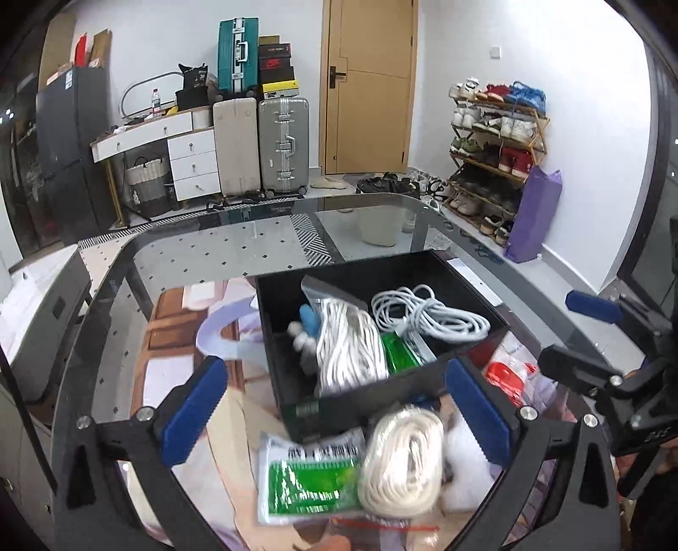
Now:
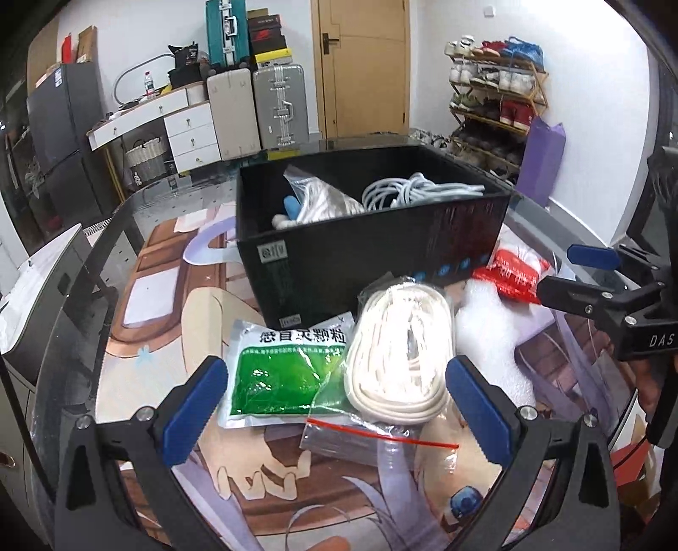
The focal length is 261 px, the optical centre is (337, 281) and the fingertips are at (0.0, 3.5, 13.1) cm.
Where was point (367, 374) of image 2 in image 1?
[377, 486]
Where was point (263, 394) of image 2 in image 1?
[293, 499]
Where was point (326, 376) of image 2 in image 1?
[343, 486]
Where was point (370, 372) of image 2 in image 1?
[379, 485]
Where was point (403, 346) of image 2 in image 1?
[404, 466]
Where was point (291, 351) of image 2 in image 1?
[315, 467]
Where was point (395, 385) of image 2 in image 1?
[397, 493]
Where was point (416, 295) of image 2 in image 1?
[417, 421]
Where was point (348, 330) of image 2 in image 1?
[359, 444]
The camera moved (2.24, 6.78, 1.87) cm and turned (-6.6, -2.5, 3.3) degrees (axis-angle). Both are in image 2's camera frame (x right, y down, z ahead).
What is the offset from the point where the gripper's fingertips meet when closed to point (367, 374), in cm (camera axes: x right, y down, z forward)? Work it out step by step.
In image 1: (377, 486)
Lens distortion: too large to triangulate
Estimated depth ≈ 11.6 cm
Right of the camera ≈ 1.4 cm
Down from the camera ≈ 4.3 cm
From the fingertips = (right, down, depth) - fingertips = (1.4, 4.3, 11.6) - (0.0, 3.5, 13.1) = (1.4, 0.8, -1.5) cm
Would the fingertips close on that exact spot? yes
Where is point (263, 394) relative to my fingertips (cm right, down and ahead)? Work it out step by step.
In image 1: (293, 499)
Lens distortion: too large to triangulate
Estimated depth ≈ 11.5 cm
Right of the camera ≈ -3.6 cm
Down from the camera ≈ 5.5 cm
From the fingertips = (right, down, depth) - fingertips = (-3.6, 5.5, 11.5) - (0.0, 3.5, 13.1) = (-3.6, 2.0, -1.6) cm
Would the fingertips close on that exact spot? maybe
